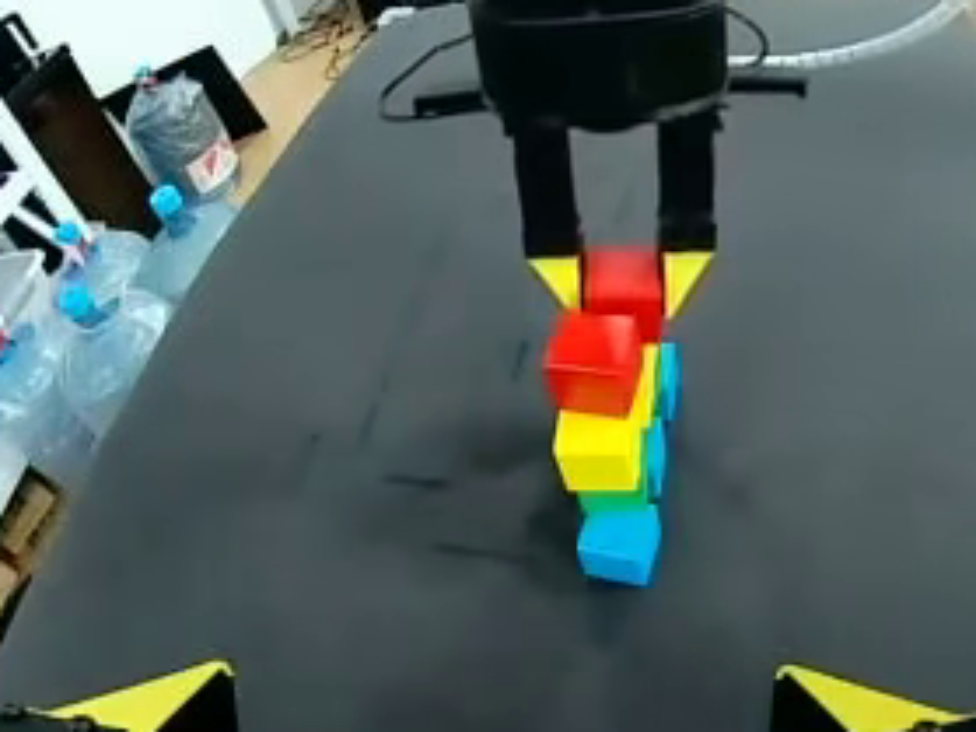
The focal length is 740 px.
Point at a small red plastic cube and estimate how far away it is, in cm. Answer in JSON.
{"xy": [592, 358], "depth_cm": 27.4}
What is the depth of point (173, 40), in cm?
232.1
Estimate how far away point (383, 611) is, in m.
0.36
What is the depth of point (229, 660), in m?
0.36
